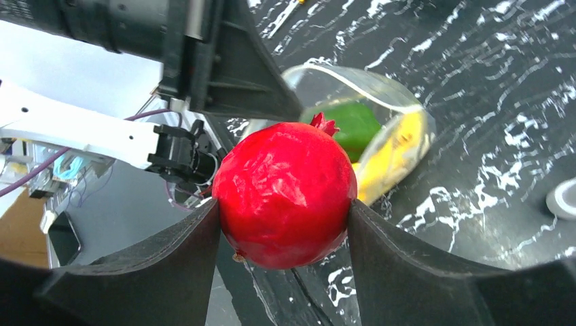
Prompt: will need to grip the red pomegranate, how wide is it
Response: 2.6 in

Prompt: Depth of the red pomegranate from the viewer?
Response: 4.9 in

